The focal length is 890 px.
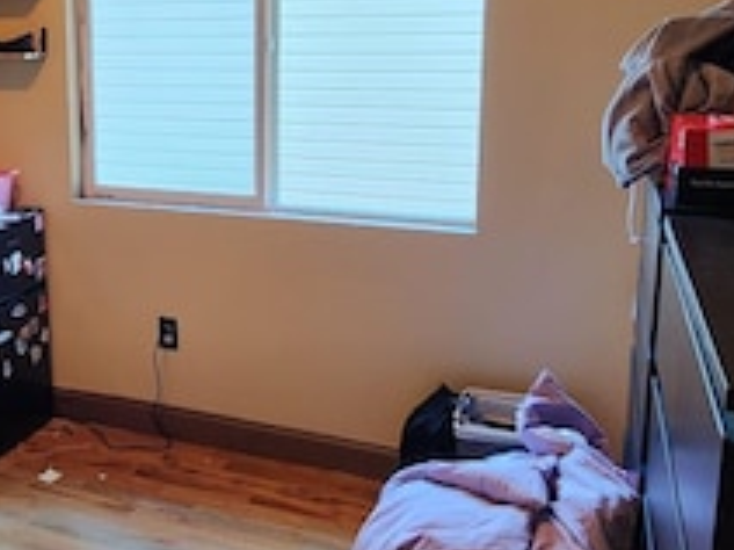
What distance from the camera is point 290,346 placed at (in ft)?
9.95

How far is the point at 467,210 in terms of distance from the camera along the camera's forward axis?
288 cm

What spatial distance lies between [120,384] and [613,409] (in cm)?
163

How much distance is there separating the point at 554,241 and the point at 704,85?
109 cm

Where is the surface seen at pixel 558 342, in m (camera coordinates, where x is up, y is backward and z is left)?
(-0.18, -2.84, -0.52)

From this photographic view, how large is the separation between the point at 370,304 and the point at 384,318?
6 centimetres

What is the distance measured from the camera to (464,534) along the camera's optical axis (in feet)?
5.40

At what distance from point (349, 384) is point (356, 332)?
0.58 feet

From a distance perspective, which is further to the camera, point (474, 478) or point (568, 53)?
point (568, 53)

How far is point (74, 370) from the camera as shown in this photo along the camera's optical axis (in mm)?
3239

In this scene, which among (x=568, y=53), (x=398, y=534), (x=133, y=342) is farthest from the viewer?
(x=133, y=342)

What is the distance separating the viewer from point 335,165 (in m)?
2.95

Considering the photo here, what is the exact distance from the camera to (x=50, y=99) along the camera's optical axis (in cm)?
300

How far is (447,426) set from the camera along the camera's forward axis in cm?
267

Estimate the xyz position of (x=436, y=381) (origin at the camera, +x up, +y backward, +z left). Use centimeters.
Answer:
(-32, -294, -18)

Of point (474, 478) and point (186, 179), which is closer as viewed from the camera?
point (474, 478)

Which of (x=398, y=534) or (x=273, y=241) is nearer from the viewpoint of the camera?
(x=398, y=534)

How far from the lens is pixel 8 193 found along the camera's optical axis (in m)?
3.07

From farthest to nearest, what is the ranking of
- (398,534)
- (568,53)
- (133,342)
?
(133,342) > (568,53) > (398,534)

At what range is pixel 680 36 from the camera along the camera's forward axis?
1760 mm

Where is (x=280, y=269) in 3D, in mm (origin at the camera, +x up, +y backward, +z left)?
(22, -2984, 308)

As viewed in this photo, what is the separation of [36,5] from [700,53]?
219cm

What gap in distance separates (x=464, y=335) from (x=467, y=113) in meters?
0.68
